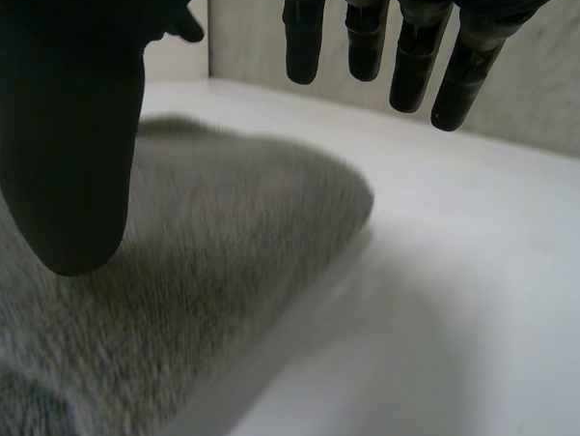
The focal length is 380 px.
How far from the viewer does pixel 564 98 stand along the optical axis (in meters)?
0.518

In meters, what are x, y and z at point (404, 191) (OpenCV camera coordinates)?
(0.107, -0.024, 0.354)

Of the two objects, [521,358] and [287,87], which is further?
[287,87]

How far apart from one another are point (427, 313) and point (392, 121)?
0.489 metres

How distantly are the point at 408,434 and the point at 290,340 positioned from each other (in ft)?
0.205

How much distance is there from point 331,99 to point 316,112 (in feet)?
0.391

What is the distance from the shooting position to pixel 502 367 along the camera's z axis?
17.4cm

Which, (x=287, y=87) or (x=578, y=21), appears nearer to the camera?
(x=578, y=21)

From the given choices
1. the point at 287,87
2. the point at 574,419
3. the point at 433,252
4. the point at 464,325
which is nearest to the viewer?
the point at 574,419

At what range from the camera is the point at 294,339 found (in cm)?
17.9

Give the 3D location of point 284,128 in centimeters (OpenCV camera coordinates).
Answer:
(-0.8, -12.6, 53.3)

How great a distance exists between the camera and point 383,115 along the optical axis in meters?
0.669

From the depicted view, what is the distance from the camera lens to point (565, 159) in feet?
1.692

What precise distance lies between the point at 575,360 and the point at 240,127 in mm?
438

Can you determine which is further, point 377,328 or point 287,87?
point 287,87

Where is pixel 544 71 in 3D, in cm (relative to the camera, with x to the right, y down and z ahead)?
(35.5, -20.4, 52.2)

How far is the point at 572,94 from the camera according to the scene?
1.679 ft

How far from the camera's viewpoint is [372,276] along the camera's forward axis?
228mm

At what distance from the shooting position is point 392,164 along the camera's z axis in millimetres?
426

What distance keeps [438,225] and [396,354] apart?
5.71 inches

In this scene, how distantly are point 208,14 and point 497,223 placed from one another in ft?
2.668

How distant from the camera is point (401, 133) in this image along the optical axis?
0.563 meters

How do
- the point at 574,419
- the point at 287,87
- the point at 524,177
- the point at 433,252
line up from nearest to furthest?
1. the point at 574,419
2. the point at 433,252
3. the point at 524,177
4. the point at 287,87
